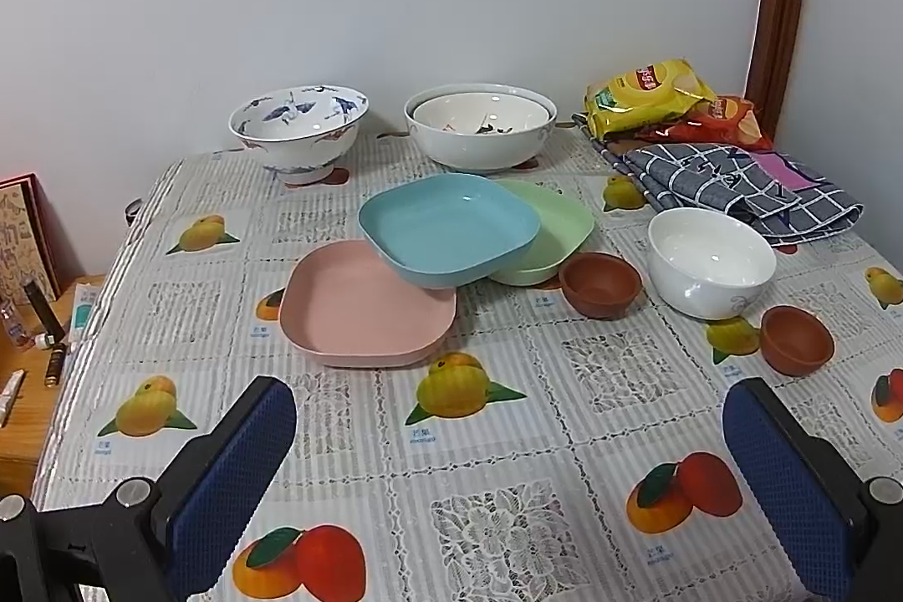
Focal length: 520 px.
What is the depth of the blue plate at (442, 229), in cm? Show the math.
True size: about 14.0 cm
Edge pixels: (379, 252), (526, 203)
Apparent size = sqrt((526 - 379)^2 + (252 - 203)^2) = 155 px
Distance = focal length * true size / apparent size = 520 * 14.0 / 155 = 47.0 cm
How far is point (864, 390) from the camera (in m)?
0.362
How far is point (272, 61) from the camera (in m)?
0.635
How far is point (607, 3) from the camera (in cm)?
72.5
